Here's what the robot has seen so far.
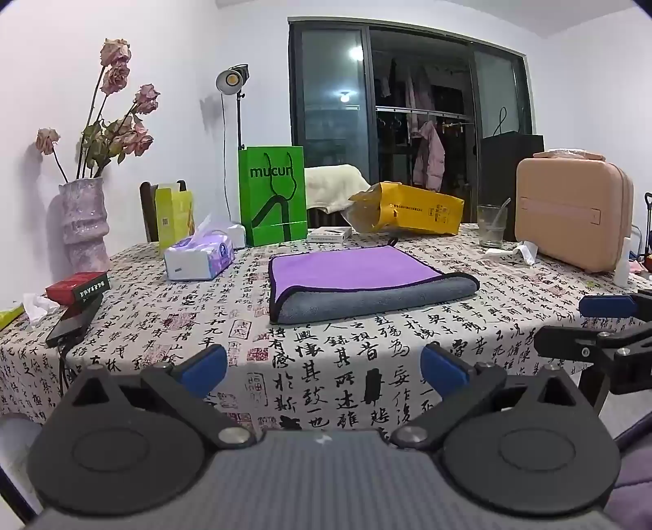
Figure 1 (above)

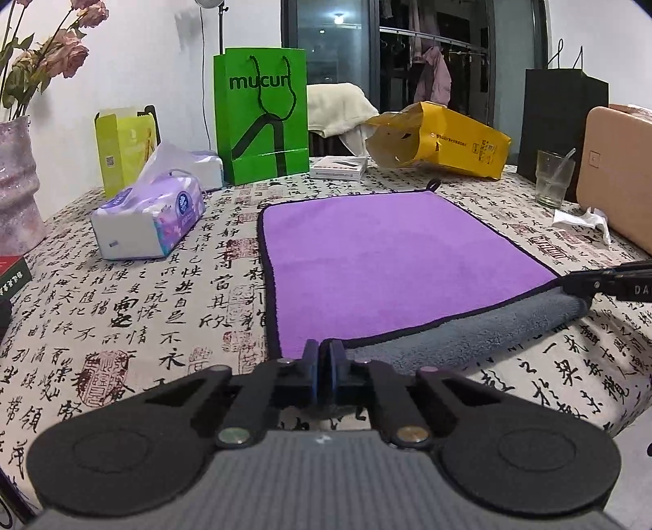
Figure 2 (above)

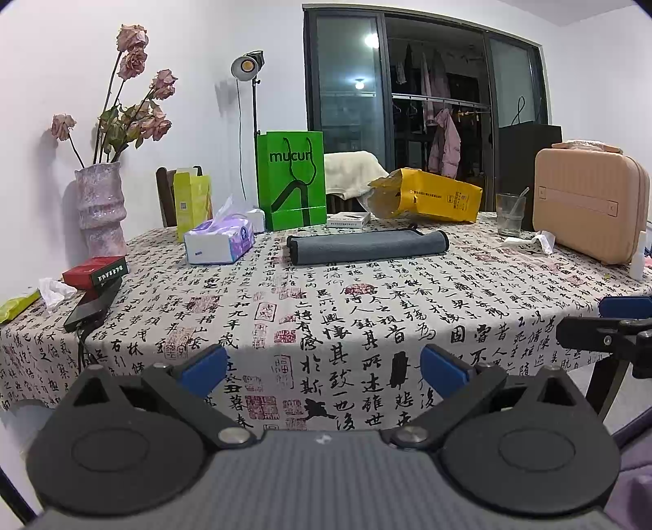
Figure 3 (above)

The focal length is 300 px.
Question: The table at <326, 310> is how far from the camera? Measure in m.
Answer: 0.352 m, roughly.

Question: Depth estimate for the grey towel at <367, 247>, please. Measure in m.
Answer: Roughly 0.520 m.

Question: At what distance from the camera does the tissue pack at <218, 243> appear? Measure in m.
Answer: Looks like 0.523 m.

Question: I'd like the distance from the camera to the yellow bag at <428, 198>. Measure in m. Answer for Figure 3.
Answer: Roughly 0.750 m from the viewpoint.

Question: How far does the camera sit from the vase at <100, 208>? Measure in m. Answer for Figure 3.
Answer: Close to 0.554 m.

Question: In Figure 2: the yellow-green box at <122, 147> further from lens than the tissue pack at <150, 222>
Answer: yep

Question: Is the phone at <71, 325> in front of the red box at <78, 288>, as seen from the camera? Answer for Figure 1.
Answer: yep

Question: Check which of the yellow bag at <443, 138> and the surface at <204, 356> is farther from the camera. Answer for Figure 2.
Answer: That's the yellow bag at <443, 138>.

